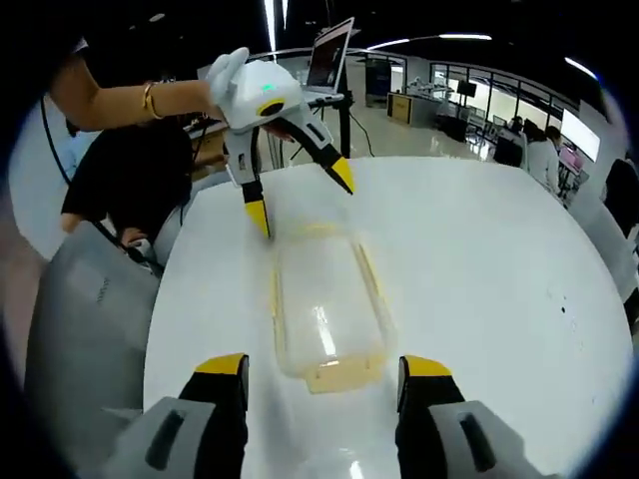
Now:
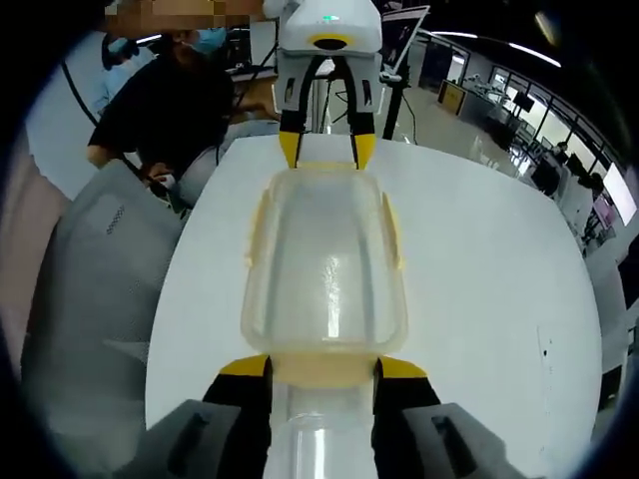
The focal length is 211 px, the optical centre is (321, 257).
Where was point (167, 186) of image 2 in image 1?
[142, 250]
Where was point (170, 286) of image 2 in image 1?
[155, 349]
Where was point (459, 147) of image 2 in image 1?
[419, 150]
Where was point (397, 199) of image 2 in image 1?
[370, 211]
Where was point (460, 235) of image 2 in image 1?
[444, 228]
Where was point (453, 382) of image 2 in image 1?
[485, 377]
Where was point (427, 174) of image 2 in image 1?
[394, 180]
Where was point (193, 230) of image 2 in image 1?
[169, 287]
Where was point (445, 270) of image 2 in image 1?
[440, 267]
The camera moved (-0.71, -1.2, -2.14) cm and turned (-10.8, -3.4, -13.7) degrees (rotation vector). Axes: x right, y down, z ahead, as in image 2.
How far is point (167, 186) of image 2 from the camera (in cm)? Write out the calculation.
In image 1: (142, 250)
Lens distortion: too large to triangulate
Estimated depth: about 56.8 cm
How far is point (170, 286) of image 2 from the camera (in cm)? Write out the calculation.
In image 1: (155, 349)
Lens distortion: too large to triangulate
Estimated depth: about 22.0 cm
